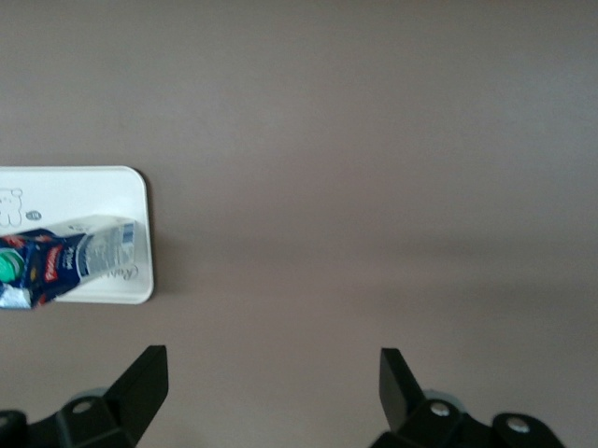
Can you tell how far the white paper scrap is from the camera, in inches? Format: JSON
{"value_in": null}
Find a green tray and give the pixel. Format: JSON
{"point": null}
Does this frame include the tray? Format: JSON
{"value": true}
